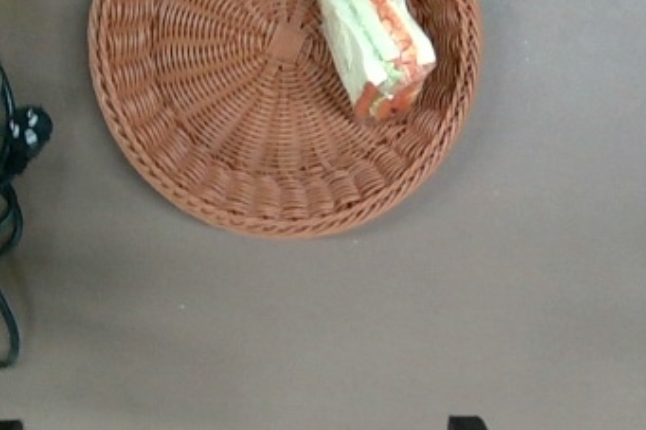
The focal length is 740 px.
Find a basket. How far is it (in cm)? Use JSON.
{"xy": [201, 52], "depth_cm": 57.9}
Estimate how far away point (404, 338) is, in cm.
62.9
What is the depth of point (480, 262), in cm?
62.2
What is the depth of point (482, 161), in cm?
61.2
